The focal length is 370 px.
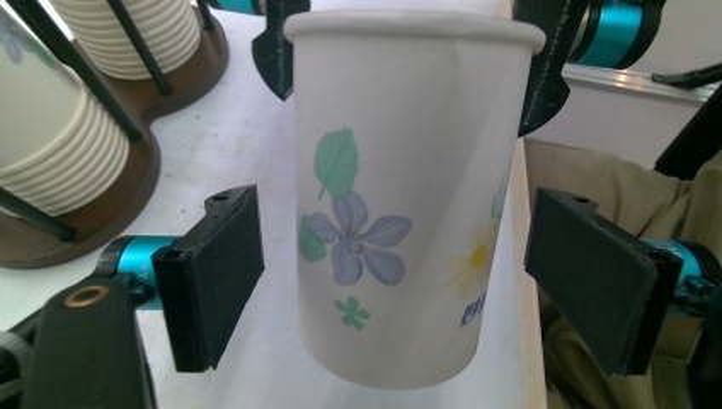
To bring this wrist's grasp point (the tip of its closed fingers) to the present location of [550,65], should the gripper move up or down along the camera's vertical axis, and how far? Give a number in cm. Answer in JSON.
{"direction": "up", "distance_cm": 4.0}

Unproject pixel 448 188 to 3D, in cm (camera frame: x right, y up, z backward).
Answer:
(1.5, 0.3, -6.3)

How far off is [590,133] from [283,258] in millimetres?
1033

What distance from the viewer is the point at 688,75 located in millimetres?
995

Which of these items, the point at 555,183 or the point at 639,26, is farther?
the point at 555,183

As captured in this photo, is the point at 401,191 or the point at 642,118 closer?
the point at 401,191

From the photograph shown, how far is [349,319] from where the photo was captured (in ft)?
0.251

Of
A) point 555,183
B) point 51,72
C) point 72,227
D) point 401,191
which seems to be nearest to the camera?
point 401,191

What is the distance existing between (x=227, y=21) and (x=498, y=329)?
0.286 meters

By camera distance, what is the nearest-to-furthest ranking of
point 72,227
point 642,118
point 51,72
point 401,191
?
point 401,191 < point 51,72 < point 72,227 < point 642,118

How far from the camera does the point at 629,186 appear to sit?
310 mm

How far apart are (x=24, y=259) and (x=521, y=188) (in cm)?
26.4

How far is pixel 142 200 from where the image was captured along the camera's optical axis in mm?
203

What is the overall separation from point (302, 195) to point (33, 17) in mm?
160

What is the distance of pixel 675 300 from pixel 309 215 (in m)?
0.068

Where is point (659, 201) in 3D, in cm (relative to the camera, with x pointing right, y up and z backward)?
(24.4, 0.2, -30.0)

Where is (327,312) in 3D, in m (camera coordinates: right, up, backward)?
(-0.007, -0.023, -0.079)

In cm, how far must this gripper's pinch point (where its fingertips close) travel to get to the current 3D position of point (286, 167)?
12.3

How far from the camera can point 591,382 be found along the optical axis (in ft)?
0.814

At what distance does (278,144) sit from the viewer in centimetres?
22.9

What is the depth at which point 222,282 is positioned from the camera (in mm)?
77

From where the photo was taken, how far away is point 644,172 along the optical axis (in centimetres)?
31.8

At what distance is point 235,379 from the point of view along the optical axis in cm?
16.5

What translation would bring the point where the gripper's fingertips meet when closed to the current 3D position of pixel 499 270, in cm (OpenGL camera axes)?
(6.2, -2.7, -7.9)

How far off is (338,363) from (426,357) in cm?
2.0

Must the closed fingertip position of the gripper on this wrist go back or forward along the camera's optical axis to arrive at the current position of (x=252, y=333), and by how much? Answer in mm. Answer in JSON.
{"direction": "forward", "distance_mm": 62}

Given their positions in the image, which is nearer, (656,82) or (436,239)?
(436,239)
